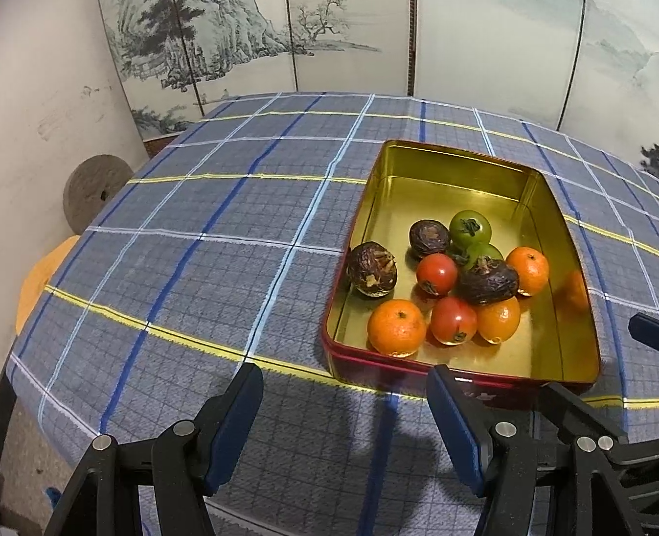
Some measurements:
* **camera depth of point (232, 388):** 3.6in
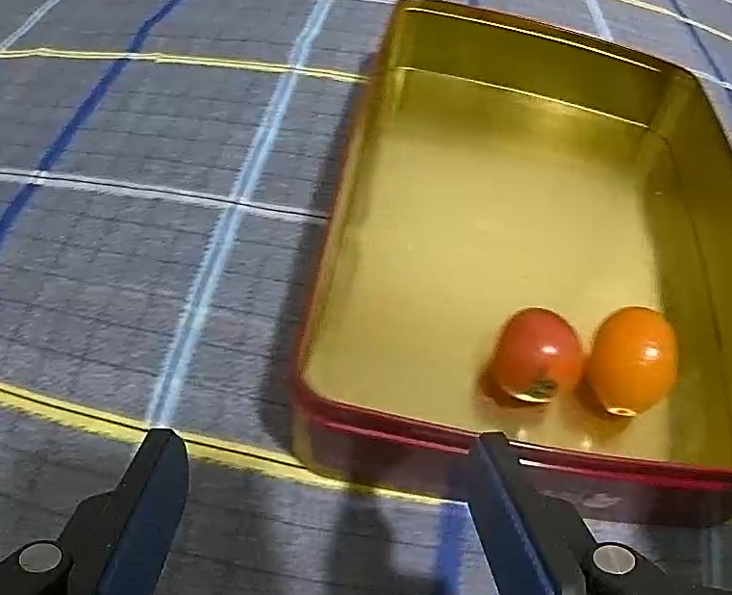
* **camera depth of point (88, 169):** 10.1in
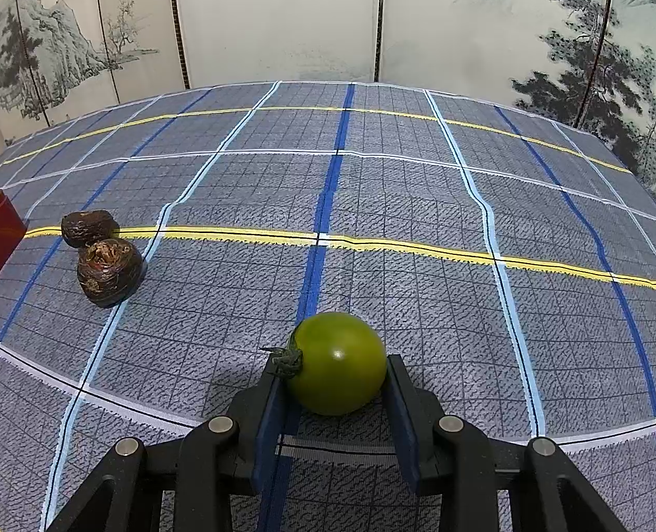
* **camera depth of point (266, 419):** 3.1in
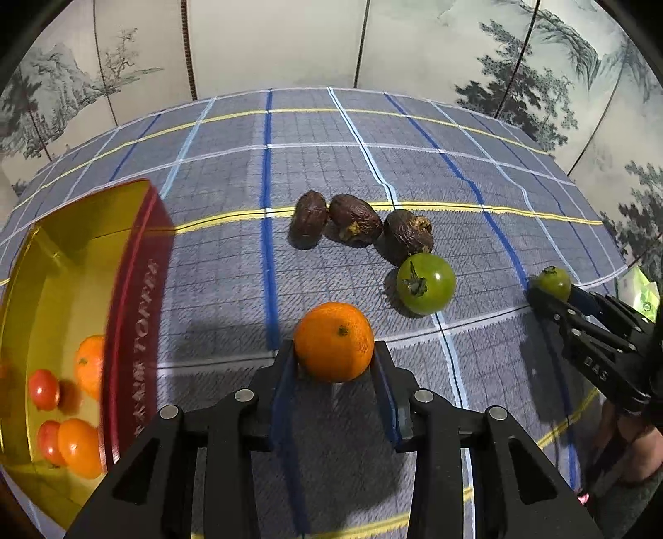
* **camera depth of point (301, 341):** 4.3in
